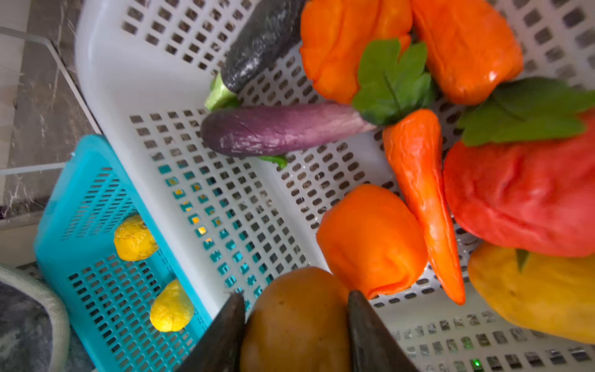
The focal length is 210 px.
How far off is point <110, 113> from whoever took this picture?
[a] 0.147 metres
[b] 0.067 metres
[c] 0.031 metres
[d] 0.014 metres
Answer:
a
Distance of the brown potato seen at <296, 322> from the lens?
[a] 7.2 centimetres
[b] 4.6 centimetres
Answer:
a
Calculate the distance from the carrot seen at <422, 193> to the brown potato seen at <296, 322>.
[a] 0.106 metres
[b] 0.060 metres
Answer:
a
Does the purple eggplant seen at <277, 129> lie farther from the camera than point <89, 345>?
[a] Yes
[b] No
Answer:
b
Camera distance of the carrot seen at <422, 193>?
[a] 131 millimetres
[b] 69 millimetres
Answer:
a
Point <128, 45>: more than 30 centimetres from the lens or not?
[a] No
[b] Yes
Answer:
a
